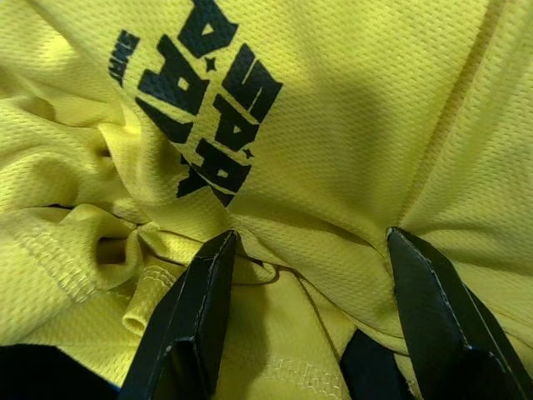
The breadth of the printed black lettering seen at (256, 93) is about 1.1 cm.
From the viewpoint of this photo, the yellow cloth seen at (381, 114) is 7.4 cm away.
